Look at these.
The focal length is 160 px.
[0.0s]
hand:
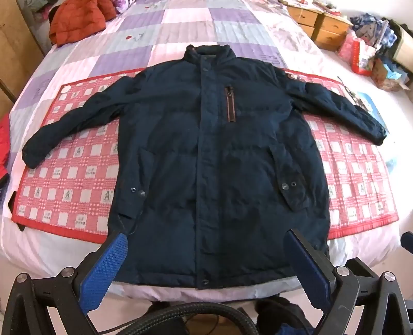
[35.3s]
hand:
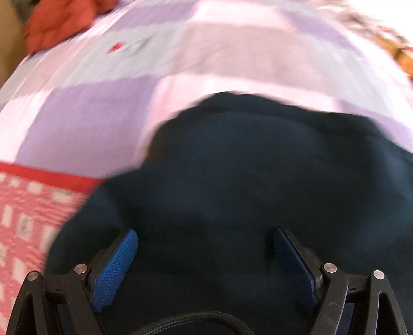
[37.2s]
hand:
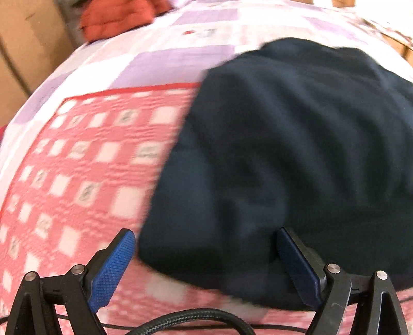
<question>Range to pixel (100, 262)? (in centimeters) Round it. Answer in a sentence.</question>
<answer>It's about 7 cm away.</answer>
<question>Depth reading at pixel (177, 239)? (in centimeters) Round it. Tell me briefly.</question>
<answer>Close to 12 cm.</answer>
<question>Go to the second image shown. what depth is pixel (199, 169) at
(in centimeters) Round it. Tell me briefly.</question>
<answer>Roughly 13 cm.</answer>
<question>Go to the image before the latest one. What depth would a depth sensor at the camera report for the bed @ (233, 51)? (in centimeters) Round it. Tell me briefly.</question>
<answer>Estimated at 23 cm.</answer>
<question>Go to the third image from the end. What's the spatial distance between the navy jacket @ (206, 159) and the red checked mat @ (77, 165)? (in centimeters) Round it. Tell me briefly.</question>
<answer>About 36 cm apart.</answer>
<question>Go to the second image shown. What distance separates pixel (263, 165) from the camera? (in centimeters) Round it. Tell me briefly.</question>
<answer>14 cm or so.</answer>
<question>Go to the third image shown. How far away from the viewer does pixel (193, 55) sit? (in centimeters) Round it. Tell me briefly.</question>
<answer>About 30 cm.</answer>
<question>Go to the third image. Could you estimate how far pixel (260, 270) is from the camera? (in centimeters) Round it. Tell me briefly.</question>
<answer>Roughly 10 cm.</answer>
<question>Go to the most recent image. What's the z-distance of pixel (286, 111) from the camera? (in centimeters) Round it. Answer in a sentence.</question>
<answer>The depth is 14 cm.</answer>
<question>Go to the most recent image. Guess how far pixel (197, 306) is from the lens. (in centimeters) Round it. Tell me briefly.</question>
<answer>Roughly 11 cm.</answer>
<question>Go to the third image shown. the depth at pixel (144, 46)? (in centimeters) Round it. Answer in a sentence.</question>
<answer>The camera is 35 cm from pixel (144, 46).</answer>
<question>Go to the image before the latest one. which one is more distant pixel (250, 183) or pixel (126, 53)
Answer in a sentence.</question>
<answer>That would be pixel (126, 53).</answer>
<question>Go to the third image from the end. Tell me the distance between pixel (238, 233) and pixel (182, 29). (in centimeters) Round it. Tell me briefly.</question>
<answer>Looks like 102 cm.</answer>
